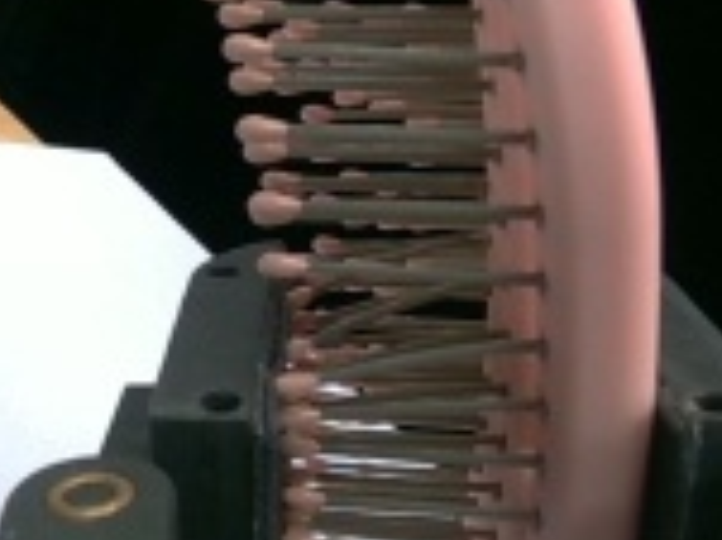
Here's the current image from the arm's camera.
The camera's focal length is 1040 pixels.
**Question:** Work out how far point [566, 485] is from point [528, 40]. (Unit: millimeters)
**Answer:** around 34 mm

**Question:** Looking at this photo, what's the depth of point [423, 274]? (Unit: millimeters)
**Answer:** around 89 mm

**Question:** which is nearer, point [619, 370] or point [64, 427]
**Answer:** point [619, 370]

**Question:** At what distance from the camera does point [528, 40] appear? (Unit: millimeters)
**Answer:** around 78 mm

